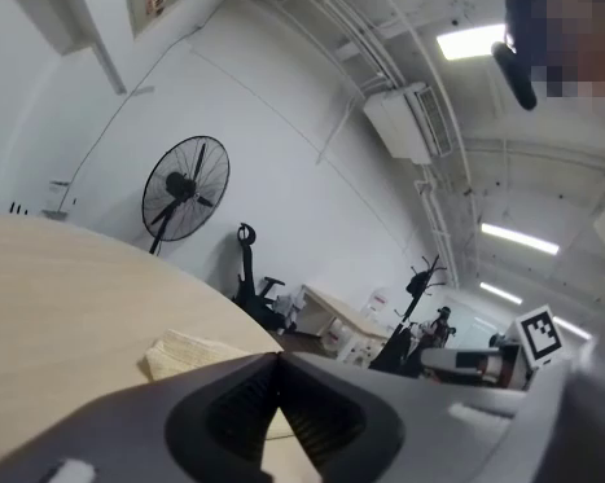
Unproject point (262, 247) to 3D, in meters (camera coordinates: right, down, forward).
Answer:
(-0.411, 0.064, 1.977)

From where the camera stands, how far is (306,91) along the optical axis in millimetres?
1808

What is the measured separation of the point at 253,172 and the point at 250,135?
1.135 feet

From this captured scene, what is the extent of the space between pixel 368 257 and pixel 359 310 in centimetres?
101.1

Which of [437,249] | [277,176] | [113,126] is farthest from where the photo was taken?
[437,249]

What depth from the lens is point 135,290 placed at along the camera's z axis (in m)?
0.362

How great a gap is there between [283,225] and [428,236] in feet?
12.318

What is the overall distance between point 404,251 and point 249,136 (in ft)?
11.208

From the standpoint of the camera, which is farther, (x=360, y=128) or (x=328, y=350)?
(x=328, y=350)

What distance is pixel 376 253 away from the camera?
3133 millimetres

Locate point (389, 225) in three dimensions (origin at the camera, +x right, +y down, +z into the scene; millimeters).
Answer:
(1426, -265, 3160)

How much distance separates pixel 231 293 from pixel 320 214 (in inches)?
52.86

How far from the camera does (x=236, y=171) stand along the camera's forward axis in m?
1.641

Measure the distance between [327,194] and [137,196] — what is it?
1905 millimetres

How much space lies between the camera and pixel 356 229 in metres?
2.722

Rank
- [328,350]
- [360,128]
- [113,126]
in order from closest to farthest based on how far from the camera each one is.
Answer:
1. [113,126]
2. [360,128]
3. [328,350]

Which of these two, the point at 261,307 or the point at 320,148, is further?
the point at 320,148

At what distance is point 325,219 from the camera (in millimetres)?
2356

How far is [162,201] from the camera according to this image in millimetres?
985

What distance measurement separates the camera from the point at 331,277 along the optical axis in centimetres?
267.0

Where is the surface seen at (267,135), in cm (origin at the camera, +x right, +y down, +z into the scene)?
(-30.4, -101.1, 172.1)

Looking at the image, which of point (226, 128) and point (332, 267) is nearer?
point (226, 128)

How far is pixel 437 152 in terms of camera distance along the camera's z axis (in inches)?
82.53
